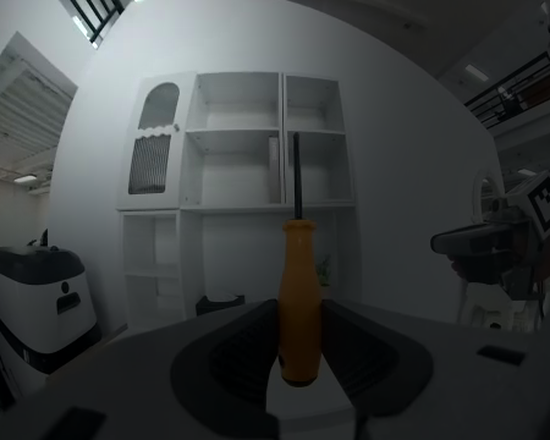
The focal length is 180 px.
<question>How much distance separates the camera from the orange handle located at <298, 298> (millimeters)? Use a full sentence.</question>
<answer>The estimated depth of the orange handle located at <298, 298> from the camera is 108 mm.</answer>
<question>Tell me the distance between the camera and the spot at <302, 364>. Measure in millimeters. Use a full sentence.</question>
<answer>The z-distance from the camera to the spot at <302, 364> is 102 mm.</answer>
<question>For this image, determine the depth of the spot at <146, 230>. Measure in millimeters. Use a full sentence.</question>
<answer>Measured from the camera, the spot at <146, 230> is 798 mm away.</answer>
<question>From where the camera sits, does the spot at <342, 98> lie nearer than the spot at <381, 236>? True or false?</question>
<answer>true</answer>
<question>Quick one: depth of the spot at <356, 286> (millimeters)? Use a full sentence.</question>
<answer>The camera sees the spot at <356, 286> at a depth of 709 mm.</answer>
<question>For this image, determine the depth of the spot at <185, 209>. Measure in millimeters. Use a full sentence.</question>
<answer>Along the camera's viewing axis, the spot at <185, 209> is 674 mm out.</answer>
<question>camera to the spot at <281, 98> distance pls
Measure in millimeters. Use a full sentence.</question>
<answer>The distance between the lens and the spot at <281, 98> is 704 mm.</answer>
